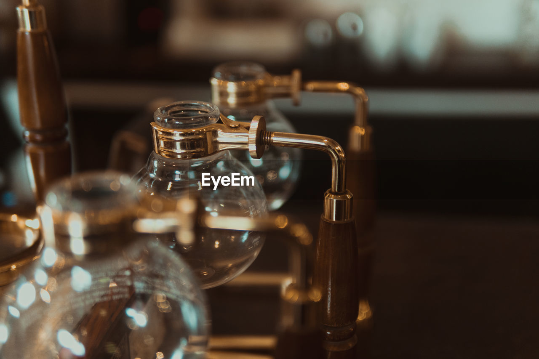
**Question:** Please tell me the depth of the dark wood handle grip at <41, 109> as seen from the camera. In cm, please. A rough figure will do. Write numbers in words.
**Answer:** sixty-three centimetres

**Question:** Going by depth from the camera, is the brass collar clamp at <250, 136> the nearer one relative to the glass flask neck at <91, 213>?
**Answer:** no

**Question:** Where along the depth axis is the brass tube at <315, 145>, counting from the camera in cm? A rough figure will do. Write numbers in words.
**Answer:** fifty-three centimetres

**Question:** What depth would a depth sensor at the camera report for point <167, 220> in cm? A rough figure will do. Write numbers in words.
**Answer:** fifty centimetres

